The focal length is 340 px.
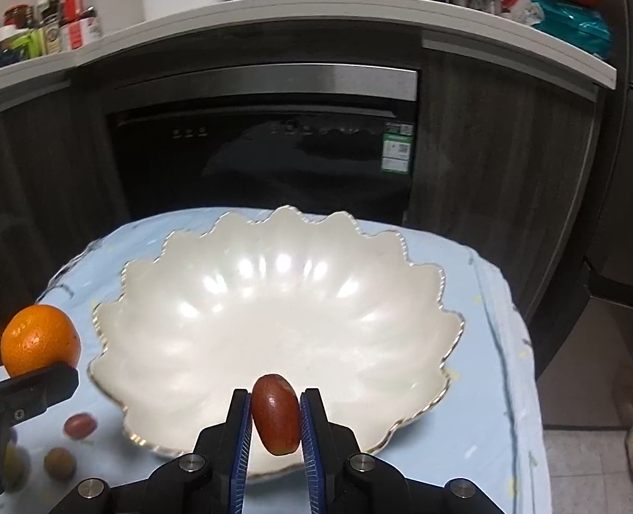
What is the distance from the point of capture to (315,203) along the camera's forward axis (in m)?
0.60

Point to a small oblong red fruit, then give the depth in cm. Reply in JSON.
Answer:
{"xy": [275, 414], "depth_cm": 10.3}

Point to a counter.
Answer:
(324, 14)

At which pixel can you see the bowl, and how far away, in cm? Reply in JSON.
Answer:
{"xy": [215, 325], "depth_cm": 30.0}

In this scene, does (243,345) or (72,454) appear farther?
(243,345)

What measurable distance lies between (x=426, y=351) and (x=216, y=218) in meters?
0.36

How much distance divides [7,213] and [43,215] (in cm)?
8.7

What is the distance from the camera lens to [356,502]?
0.203 ft

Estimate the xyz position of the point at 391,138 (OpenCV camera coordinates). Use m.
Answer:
(0.120, -0.189, 0.502)

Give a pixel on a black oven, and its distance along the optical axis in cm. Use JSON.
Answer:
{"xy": [270, 162], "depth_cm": 56.8}

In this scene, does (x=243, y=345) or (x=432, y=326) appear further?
(x=243, y=345)

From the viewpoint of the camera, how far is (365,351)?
27.6 centimetres

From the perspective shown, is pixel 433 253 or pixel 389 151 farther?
pixel 389 151

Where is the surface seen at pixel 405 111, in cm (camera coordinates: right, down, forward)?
(13.9, -22.6, 47.4)

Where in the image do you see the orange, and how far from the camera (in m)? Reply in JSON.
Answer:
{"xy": [40, 340], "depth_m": 0.106}

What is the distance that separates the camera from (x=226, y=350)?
0.905 feet

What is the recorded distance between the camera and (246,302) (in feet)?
1.08

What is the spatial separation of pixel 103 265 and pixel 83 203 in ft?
0.99

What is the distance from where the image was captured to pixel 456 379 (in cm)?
25.5

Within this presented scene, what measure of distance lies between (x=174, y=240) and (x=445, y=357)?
0.27 metres

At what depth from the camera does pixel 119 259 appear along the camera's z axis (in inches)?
15.64

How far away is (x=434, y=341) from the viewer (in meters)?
0.23
